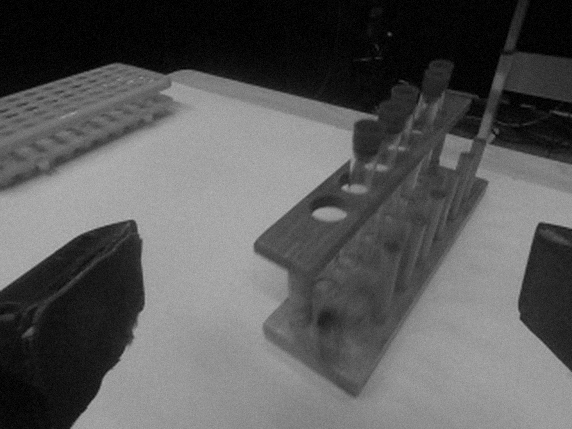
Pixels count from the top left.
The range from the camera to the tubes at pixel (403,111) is 220 mm.
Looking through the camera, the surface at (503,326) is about 245 mm away.
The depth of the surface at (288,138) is 459 mm.
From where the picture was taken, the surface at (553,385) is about 214 mm away.
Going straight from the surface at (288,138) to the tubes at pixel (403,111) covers 250 mm.
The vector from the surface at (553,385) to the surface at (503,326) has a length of 41 mm.
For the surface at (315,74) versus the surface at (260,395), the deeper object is the surface at (315,74).
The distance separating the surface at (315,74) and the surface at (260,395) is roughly 1542 mm.
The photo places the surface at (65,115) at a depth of 415 mm.
